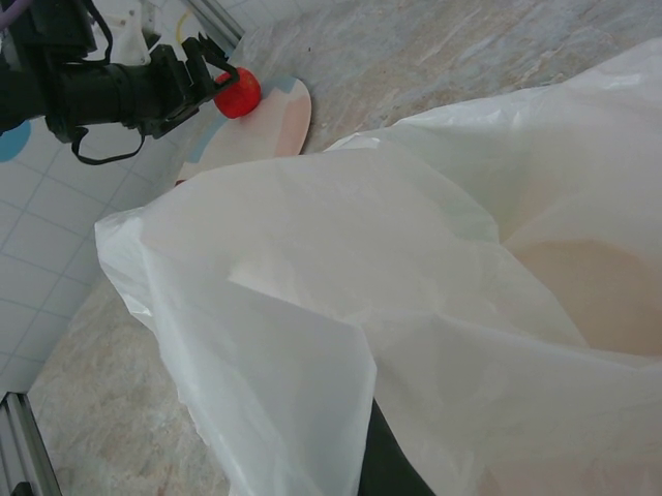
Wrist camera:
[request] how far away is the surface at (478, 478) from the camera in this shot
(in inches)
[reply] About 7 inches
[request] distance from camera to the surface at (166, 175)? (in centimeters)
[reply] About 66 centimeters
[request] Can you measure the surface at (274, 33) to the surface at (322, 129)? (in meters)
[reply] About 0.31 meters
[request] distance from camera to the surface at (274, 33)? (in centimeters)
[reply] About 65 centimeters
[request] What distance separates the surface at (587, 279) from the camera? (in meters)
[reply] About 0.21 meters
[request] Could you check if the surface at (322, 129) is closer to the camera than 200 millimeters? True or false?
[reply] False
